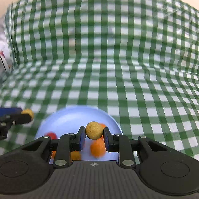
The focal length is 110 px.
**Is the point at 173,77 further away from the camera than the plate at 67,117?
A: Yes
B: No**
A

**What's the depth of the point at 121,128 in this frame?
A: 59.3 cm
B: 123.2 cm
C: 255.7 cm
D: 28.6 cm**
D

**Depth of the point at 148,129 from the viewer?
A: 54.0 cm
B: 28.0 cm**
B

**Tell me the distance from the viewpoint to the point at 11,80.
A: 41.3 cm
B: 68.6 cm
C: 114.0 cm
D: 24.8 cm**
A

